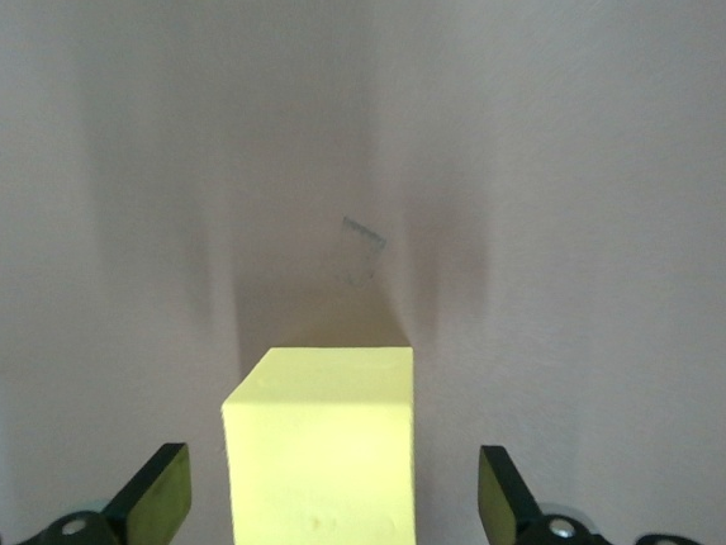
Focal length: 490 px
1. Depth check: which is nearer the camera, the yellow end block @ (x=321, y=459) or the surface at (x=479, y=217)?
yellow end block @ (x=321, y=459)
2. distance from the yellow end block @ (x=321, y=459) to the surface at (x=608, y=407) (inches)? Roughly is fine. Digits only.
5
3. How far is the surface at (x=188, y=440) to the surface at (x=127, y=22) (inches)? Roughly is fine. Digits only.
7
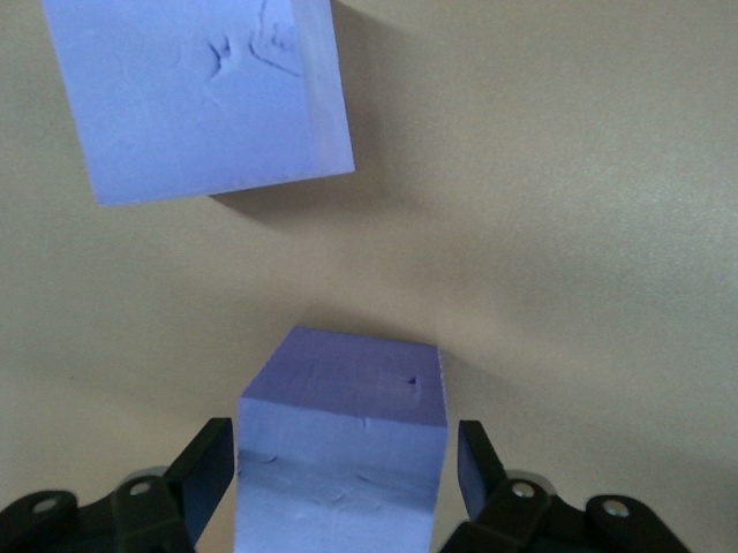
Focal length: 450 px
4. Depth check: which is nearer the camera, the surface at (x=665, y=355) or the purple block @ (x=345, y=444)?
purple block @ (x=345, y=444)
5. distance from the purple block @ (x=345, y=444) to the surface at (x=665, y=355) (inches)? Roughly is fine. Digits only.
5
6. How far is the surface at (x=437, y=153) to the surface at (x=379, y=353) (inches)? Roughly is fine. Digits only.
3
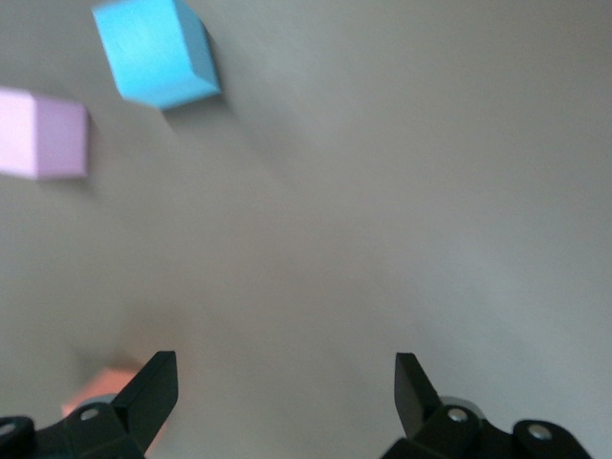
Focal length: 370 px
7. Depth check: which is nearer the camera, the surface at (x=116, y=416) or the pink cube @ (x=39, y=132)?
surface at (x=116, y=416)
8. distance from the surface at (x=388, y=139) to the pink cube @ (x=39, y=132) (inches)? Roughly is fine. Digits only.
11
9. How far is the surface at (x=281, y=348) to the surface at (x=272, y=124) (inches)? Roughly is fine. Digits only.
8
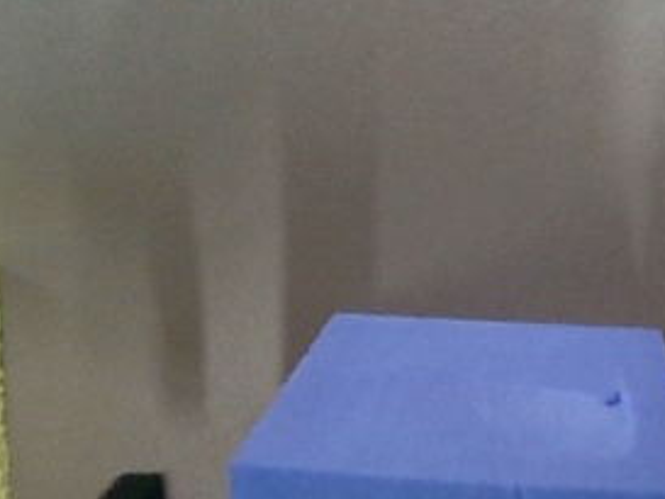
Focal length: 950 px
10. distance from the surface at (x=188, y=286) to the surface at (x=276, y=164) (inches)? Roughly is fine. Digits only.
1
